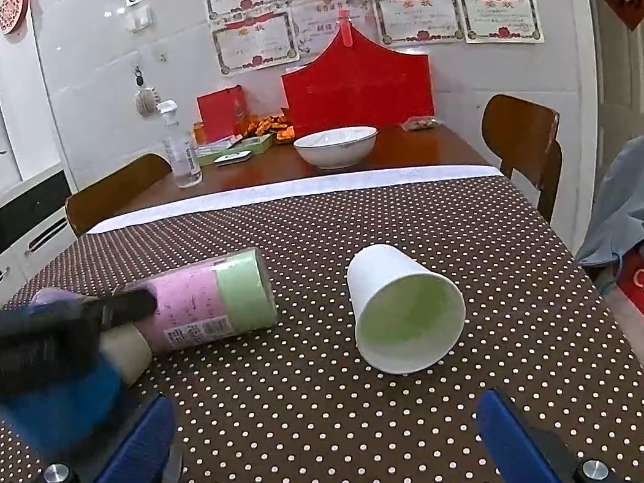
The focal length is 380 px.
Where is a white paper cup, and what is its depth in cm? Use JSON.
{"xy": [401, 310], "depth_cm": 25.8}
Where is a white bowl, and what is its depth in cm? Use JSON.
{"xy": [336, 146], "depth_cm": 64.9}
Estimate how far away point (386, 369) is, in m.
0.244
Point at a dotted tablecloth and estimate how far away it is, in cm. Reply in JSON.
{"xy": [324, 460], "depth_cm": 20.4}
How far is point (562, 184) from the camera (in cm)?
116.7
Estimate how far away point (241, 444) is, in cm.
22.2
